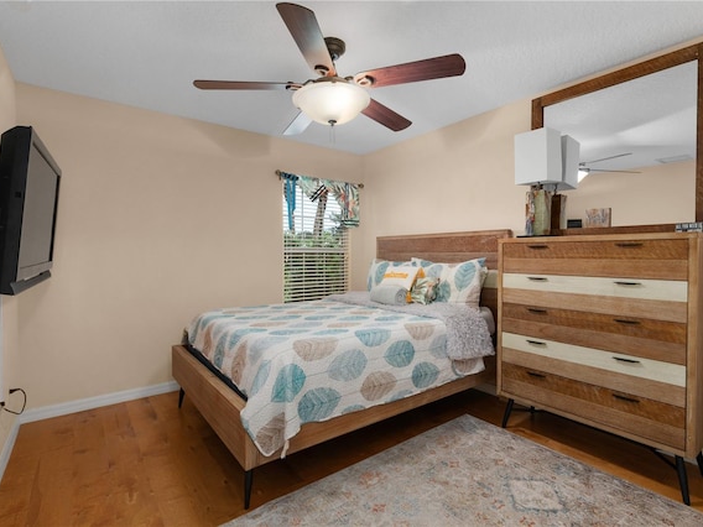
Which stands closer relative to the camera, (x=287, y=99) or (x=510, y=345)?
(x=510, y=345)

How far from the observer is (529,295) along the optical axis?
2.37 meters

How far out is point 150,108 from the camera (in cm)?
315

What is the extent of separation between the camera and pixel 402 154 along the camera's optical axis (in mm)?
4074

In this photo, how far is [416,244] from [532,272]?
153cm

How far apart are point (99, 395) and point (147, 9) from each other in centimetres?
279

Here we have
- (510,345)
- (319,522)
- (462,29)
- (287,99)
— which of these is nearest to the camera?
(319,522)

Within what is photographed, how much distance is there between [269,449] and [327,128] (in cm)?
297

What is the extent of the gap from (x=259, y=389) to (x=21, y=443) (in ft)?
6.22

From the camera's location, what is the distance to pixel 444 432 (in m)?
2.44

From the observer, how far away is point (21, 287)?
1.78m

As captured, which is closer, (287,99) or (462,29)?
(462,29)

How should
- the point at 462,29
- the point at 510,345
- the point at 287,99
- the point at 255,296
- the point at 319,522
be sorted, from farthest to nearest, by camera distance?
the point at 255,296 → the point at 287,99 → the point at 510,345 → the point at 462,29 → the point at 319,522

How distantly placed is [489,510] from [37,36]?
351 centimetres

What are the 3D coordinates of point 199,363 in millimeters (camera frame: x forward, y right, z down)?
(2496, -1026, 675)

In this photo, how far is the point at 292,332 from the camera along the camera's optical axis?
6.90 ft

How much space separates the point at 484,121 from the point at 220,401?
3.01 metres

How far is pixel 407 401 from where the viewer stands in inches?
88.6

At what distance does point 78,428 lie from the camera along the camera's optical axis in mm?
2582

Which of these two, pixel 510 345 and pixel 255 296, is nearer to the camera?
pixel 510 345

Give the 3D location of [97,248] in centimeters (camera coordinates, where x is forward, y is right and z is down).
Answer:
(298, -205, -13)

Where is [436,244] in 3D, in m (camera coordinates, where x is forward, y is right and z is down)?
(3.57, 0.83, -0.19)

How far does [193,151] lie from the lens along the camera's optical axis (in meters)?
3.41
